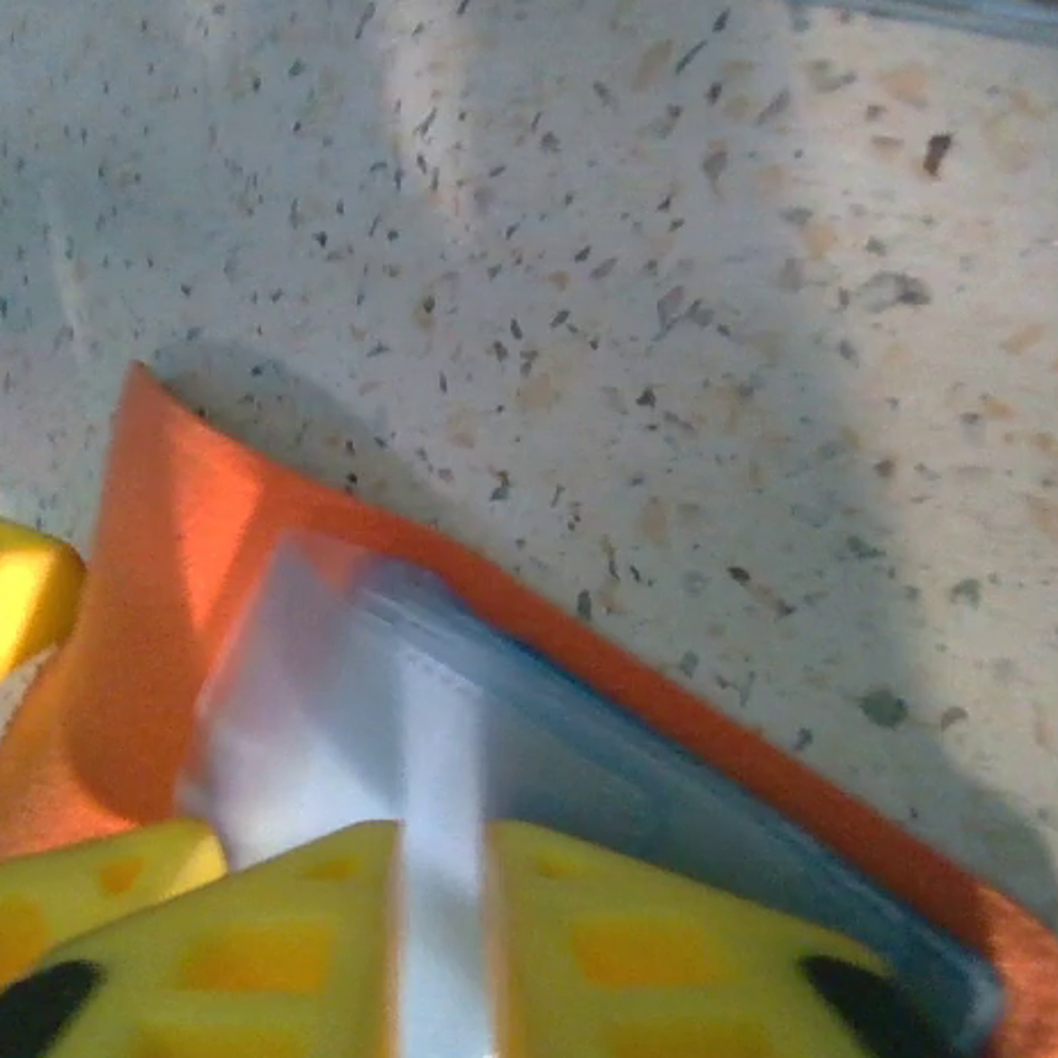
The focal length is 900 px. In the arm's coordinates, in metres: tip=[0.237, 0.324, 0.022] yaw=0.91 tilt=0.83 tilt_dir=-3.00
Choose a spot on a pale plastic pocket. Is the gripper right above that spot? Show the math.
Pale plastic pocket: pixel (298, 674)
Where the gripper would land: (486, 851)
Error right in the picture ≈ -0.028 m
Error up in the picture ≈ 0.019 m
Picture right, in the arm's axes = (cos(yaw), sin(yaw)) = (cos(0.91), sin(0.91)) = (0.614, 0.790)
Picture up, in the arm's axes = (-sin(yaw), cos(yaw)) = (-0.790, 0.614)
Move = error right * picture right + error up * picture up = -0.028 * (0.614, 0.790) + 0.019 * (-0.790, 0.614) = (-0.032, -0.010) m
Target = tip + move = (0.237, 0.324) + (-0.032, -0.010) = (0.205, 0.314) m
Length of the move = sqrt((-0.032)^2 + (-0.010)^2) = 0.034 m
Lined up (within 0.02 m)? 0.034 >= 0.02, so no
